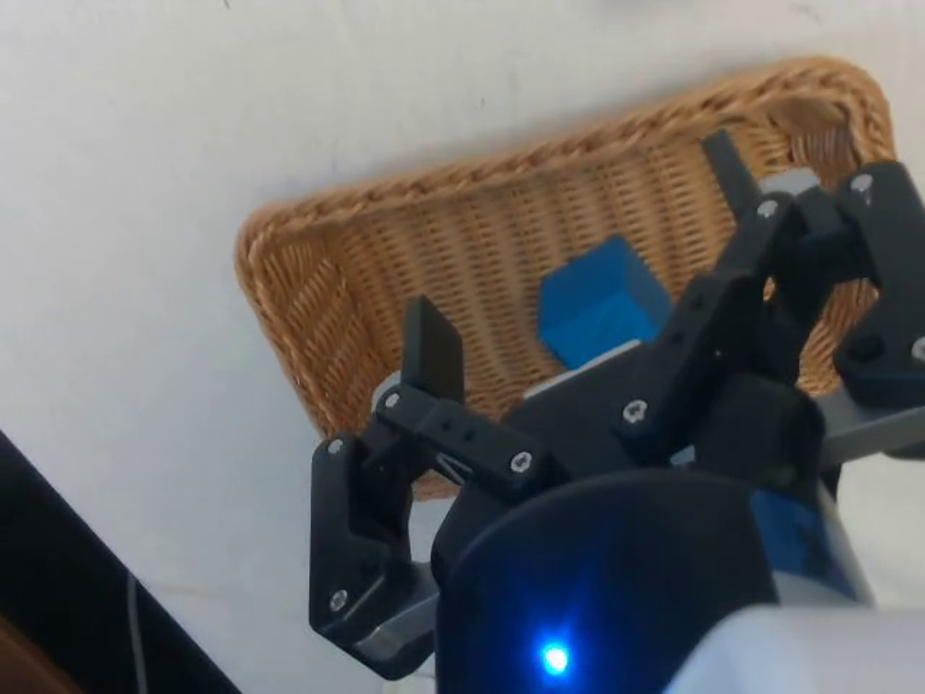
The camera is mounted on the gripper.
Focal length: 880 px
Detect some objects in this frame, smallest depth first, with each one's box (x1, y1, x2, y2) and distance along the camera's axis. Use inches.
blue cube: [538, 237, 672, 369]; 16.1 in
brown wicker basket: [237, 58, 895, 435]; 18.5 in

